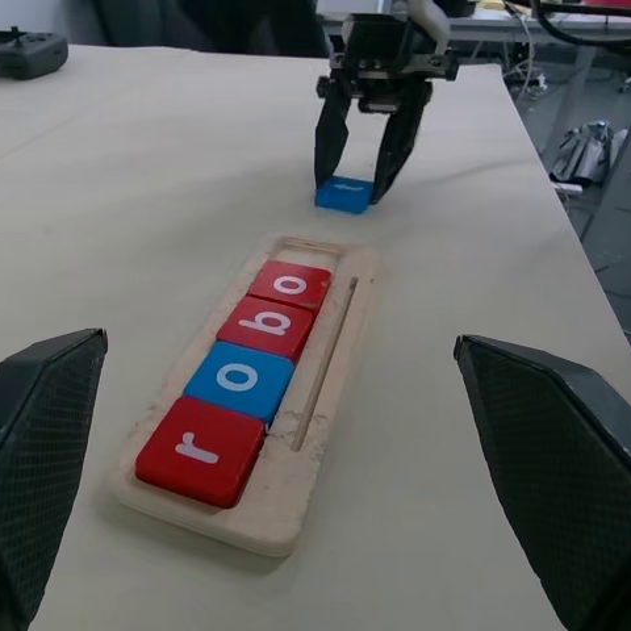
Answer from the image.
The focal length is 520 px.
The direction the red square tile must move sideways to be horizontally centred in the image is right.
Seen from the camera, the offset of the small blue square block near (x=241, y=380) from the red square tile near (x=200, y=452) is 13 millimeters to the right, 20 millimeters up and 25 millimeters forward.
